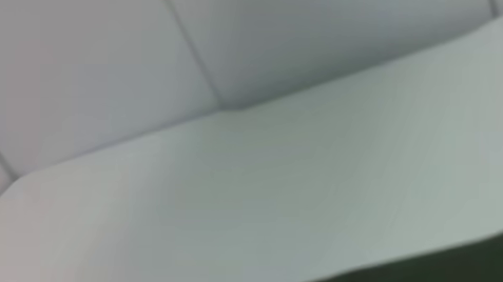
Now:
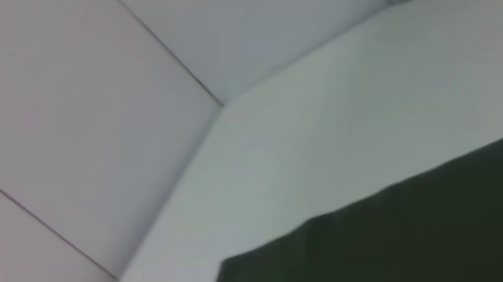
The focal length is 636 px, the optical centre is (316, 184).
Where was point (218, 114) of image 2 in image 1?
[8, 186]
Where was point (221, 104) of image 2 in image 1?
[15, 176]
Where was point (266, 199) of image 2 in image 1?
out of view
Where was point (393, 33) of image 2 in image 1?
[221, 139]
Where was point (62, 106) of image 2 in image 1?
out of view
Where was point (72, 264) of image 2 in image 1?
out of view
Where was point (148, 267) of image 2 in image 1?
out of view
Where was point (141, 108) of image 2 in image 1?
out of view
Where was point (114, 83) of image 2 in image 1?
out of view
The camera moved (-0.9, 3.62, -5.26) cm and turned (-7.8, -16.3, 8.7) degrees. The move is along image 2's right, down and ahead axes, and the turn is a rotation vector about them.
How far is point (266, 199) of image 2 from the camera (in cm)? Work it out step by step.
Match in image 1: out of view, so can't triangulate
Depth by eye: about 78.6 cm
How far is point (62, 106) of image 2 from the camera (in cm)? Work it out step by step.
Match in image 1: out of view, so can't triangulate
Depth by eye: about 96.1 cm
